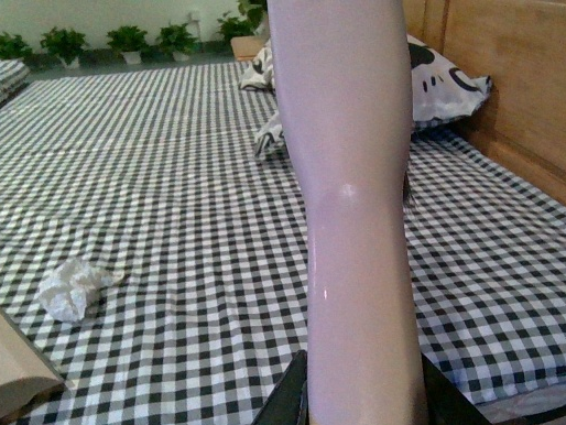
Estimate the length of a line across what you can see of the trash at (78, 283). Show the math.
Physical size ≈ 6.8 cm
Edges: (49, 314), (95, 266)
Size in pixels = sqrt((95 - 49)^2 + (314 - 266)^2) = 66 px
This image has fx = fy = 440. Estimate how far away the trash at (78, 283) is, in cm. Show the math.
Distance = focal length * physical size / size in pixels = 440 * 6.8 / 66 = 45.3 cm
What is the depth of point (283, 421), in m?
0.074
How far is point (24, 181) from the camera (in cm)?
75.1
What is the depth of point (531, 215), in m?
0.616
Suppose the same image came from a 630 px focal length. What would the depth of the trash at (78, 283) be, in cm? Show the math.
Distance = focal length * physical size / size in pixels = 630 * 6.8 / 66 = 64.9 cm
